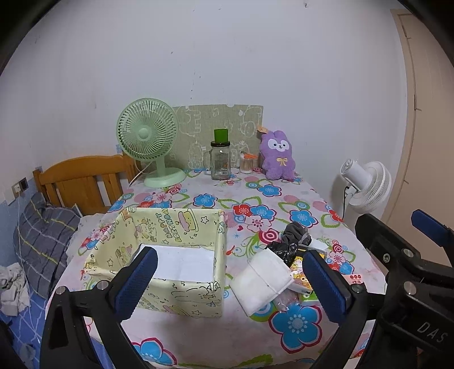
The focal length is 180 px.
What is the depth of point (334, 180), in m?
0.841
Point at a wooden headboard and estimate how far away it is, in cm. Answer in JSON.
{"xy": [82, 182], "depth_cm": 70.7}
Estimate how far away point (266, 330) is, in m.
0.194
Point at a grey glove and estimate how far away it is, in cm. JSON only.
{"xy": [295, 233], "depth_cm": 32.3}
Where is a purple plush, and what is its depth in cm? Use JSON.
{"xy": [277, 156], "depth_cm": 63.9}
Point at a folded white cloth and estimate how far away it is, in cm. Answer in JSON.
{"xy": [264, 280], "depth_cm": 22.8}
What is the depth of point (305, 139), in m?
0.731
